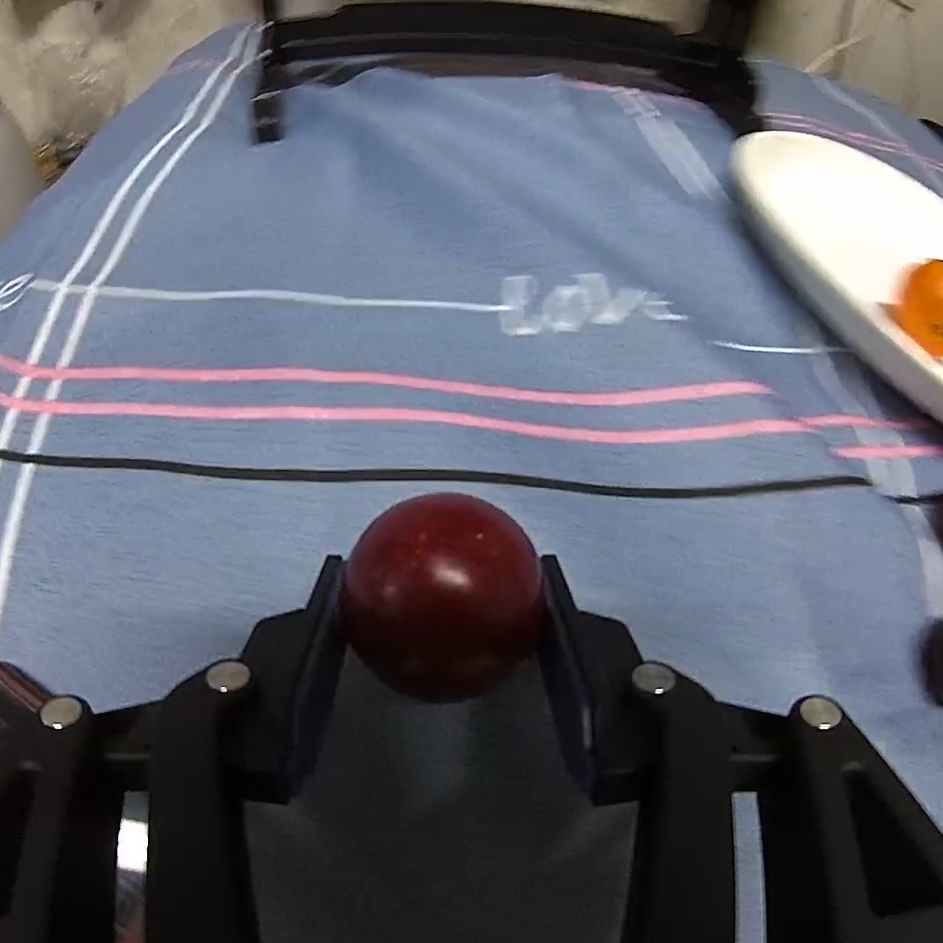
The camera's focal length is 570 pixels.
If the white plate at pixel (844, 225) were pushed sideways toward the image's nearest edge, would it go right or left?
Right.

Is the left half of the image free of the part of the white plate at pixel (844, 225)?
Yes.

